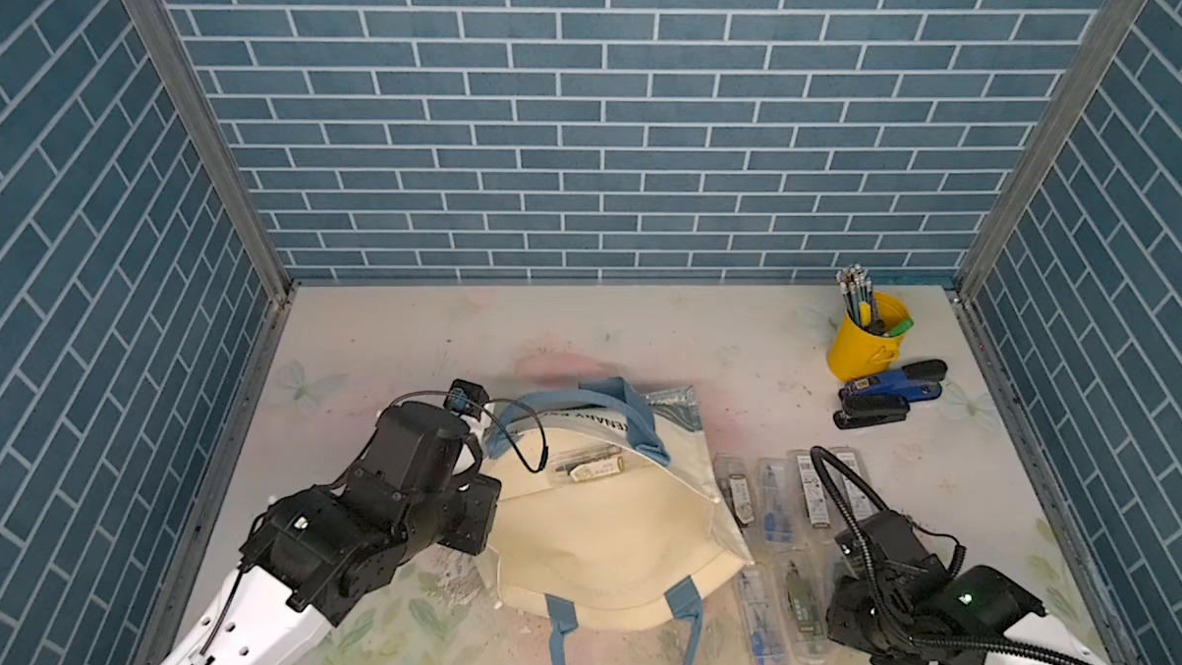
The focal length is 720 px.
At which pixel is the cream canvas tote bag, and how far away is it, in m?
(615, 515), 0.966 m
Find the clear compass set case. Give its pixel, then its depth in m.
(731, 472), 0.997 m
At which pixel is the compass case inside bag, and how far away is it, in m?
(588, 471), 0.970 m
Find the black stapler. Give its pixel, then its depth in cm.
(858, 410), 104.8 cm
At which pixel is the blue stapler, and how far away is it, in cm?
(922, 379), 107.2 cm
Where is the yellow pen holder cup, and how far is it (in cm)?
(856, 354), 104.6 cm
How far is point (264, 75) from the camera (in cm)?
98.8
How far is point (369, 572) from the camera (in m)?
0.497
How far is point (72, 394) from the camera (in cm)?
78.1
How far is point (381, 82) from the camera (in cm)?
99.6
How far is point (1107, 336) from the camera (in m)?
0.948
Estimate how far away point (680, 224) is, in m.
1.183
